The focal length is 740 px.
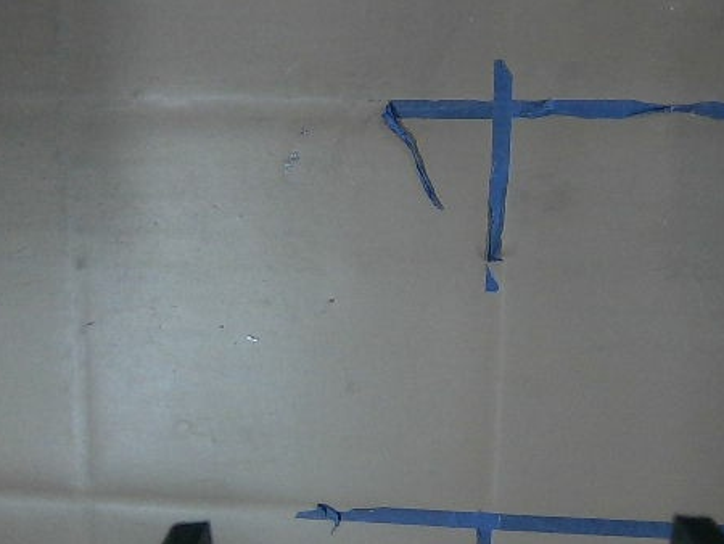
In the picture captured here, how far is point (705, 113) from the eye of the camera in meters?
0.398

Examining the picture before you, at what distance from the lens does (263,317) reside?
17.47 inches

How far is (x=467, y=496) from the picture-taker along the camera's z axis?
0.446 m

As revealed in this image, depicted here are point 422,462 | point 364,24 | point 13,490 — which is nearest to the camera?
point 364,24

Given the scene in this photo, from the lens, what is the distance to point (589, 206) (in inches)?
16.25

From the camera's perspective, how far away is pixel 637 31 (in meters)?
0.396

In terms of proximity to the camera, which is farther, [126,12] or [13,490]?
[13,490]

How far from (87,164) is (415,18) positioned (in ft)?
0.681

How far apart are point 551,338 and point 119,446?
27.0cm

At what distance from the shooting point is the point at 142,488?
1.536ft

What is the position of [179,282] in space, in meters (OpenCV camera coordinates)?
(-0.108, 0.006, 0.446)

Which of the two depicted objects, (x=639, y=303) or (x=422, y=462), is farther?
(x=422, y=462)

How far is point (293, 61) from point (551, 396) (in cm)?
24.2

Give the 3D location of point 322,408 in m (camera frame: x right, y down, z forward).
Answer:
(-0.023, 0.081, 0.448)

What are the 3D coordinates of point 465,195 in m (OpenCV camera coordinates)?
(0.059, -0.043, 0.420)

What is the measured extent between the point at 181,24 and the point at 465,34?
0.160m

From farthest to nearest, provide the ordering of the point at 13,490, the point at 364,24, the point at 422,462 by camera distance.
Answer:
the point at 13,490 > the point at 422,462 > the point at 364,24

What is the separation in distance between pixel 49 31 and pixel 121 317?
0.171 metres

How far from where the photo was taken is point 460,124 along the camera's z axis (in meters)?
0.414

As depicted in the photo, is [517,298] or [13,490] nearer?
[517,298]

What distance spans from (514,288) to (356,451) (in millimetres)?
136

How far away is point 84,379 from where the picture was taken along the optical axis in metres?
0.461

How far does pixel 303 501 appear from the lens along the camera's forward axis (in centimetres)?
45.8
